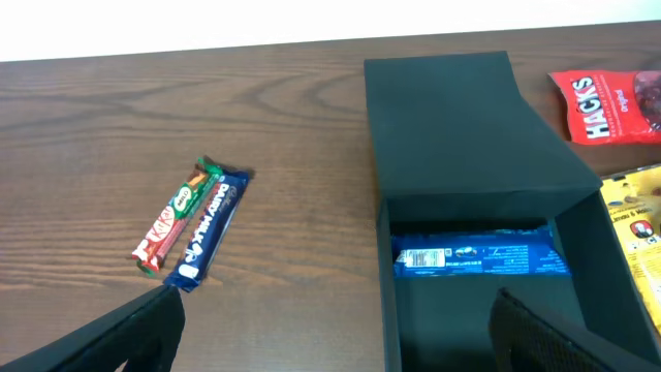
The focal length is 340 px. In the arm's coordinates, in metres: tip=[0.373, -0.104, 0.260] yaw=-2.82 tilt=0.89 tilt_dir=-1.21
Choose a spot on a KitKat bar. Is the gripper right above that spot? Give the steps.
KitKat bar: pixel (152, 249)
Going straight down, the gripper lands at: (343, 331)
Offset right in the image ~ -0.210 m
Offset up in the image ~ 0.082 m
Image right, in the arm's axes = (cos(yaw), sin(yaw)) = (cos(-2.82), sin(-2.82)) = (-0.949, -0.316)
Image up, in the arm's axes = (-sin(yaw), cos(yaw)) = (0.316, -0.949)
Move = offset right * image right + offset up * image up = -0.210 * (-0.949, -0.316) + 0.082 * (0.316, -0.949) = (0.225, -0.011) m
New position = tip + move = (0.373, -0.104) + (0.225, -0.011) = (0.598, -0.115) m
Distance to move = sqrt(0.225**2 + (-0.011)**2) = 0.225 m
Lined up (within 0.02 m)? 0.225 >= 0.02, so no
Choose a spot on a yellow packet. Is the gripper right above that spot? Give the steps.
Yellow packet: pixel (632, 187)
Going straight down, the gripper lands at: (343, 331)
Offset right in the image ~ 0.307 m
Offset up in the image ~ 0.140 m
Image right, in the arm's axes = (cos(yaw), sin(yaw)) = (cos(-2.82), sin(-2.82)) = (-0.949, -0.316)
Image up, in the arm's axes = (-sin(yaw), cos(yaw)) = (0.316, -0.949)
Move = offset right * image right + offset up * image up = 0.307 * (-0.949, -0.316) + 0.140 * (0.316, -0.949) = (-0.247, -0.230) m
New position = tip + move = (0.373, -0.104) + (-0.247, -0.230) = (0.126, -0.334) m
Distance to move = sqrt((-0.247)**2 + (-0.230)**2) = 0.338 m
Lined up (within 0.02 m)? 0.338 >= 0.02, so no
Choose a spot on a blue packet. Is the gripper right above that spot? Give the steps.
Blue packet: pixel (501, 252)
Going straight down, the gripper lands at: (343, 331)
Offset right in the image ~ 0.152 m
Offset up in the image ~ 0.070 m
Image right, in the arm's axes = (cos(yaw), sin(yaw)) = (cos(-2.82), sin(-2.82)) = (-0.949, -0.316)
Image up, in the arm's axes = (-sin(yaw), cos(yaw)) = (0.316, -0.949)
Move = offset right * image right + offset up * image up = 0.152 * (-0.949, -0.316) + 0.070 * (0.316, -0.949) = (-0.122, -0.114) m
New position = tip + move = (0.373, -0.104) + (-0.122, -0.114) = (0.251, -0.218) m
Distance to move = sqrt((-0.122)**2 + (-0.114)**2) = 0.167 m
Lined up (within 0.02 m)? 0.167 >= 0.02, so no
